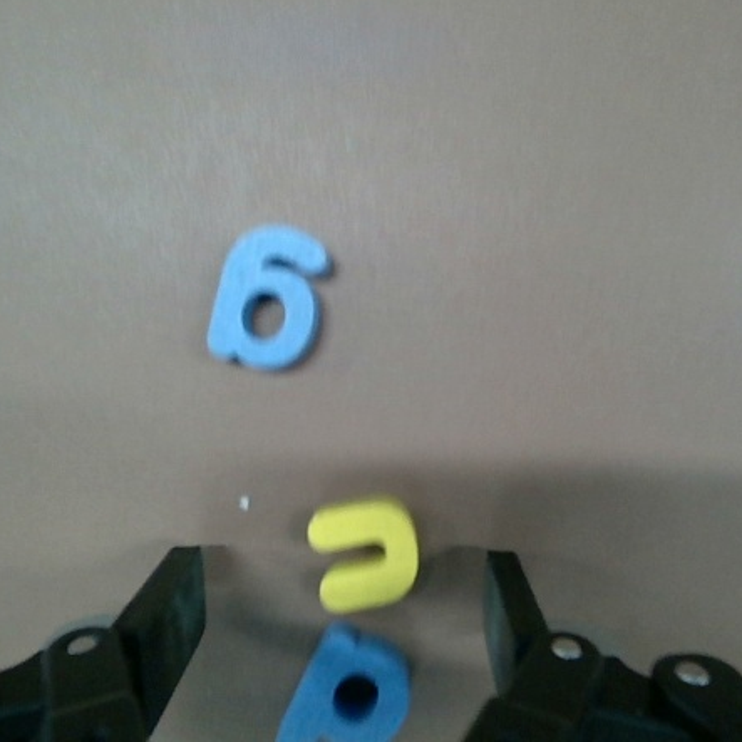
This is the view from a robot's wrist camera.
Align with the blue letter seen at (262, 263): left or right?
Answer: left
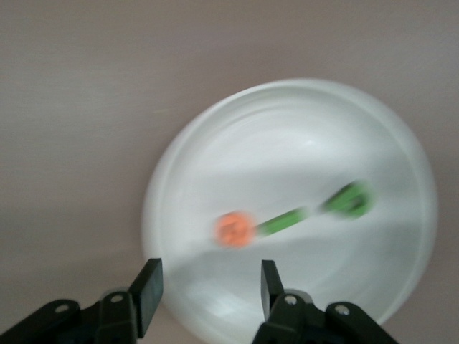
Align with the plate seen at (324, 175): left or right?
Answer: right
